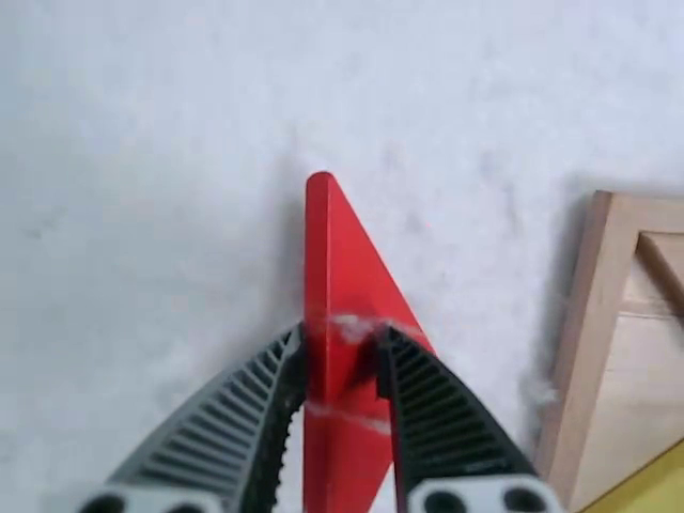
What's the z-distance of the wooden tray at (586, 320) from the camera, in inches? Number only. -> 5.2
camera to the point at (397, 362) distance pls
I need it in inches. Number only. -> 4.3
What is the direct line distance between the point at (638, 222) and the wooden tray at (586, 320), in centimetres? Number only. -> 2.9
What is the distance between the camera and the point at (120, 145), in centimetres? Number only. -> 12.9
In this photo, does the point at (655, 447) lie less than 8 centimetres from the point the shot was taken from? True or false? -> false
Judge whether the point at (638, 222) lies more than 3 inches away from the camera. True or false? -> true
